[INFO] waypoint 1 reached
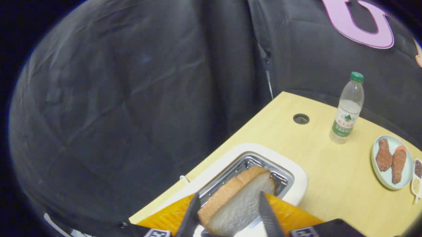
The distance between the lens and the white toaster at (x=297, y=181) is 13 centimeters.
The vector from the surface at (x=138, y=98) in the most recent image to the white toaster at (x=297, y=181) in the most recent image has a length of 49 centimeters.
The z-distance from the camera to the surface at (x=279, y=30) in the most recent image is 46 centimeters.
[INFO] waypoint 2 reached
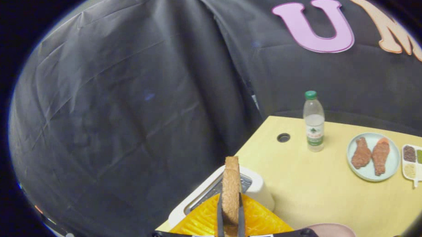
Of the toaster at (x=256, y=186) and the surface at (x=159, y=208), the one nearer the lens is the toaster at (x=256, y=186).
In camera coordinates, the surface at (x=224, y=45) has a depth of 68 centimeters.
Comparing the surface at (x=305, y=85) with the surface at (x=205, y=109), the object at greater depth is the surface at (x=205, y=109).
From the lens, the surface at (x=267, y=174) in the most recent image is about 41 centimeters away.
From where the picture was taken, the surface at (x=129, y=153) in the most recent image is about 55 centimeters away.
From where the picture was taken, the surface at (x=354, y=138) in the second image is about 31 centimeters away.
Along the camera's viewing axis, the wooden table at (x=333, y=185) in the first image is 22 centimeters out.
